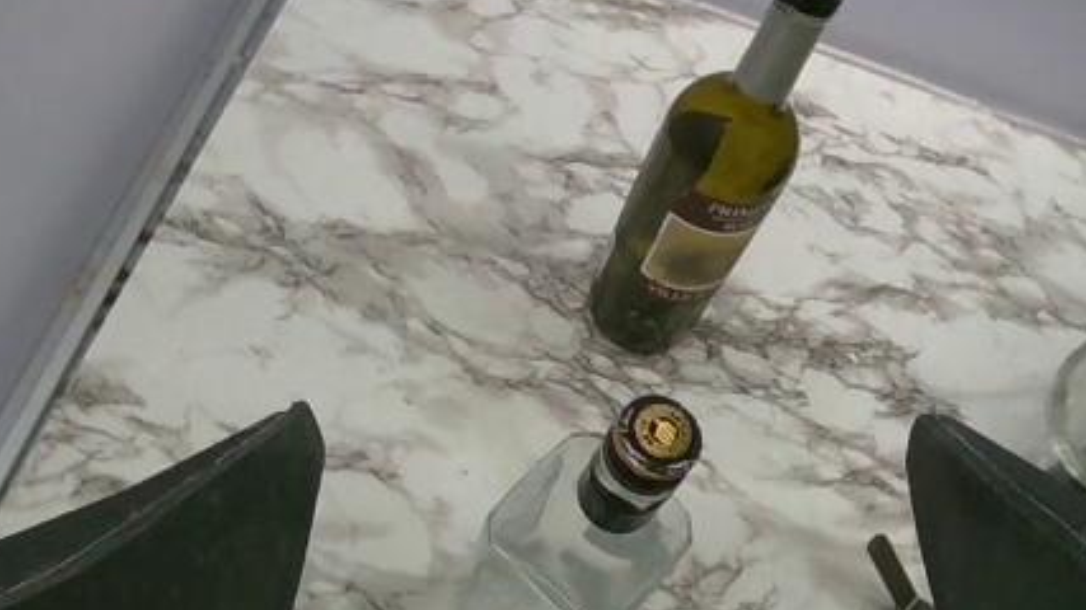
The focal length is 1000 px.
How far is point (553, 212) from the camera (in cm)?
69.8
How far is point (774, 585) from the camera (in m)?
0.601
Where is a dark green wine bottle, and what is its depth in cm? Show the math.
Pixel: (721, 158)
Opposite edges: (664, 120), (785, 185)
Size in pixels = sqrt((785 - 664)^2 + (185 - 120)^2) = 137 px
Actual size ≈ 7.2 cm
Depth = focal length * actual size / size in pixels = 1000 * 7.2 / 137 = 52.6 cm
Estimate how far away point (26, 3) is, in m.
0.475
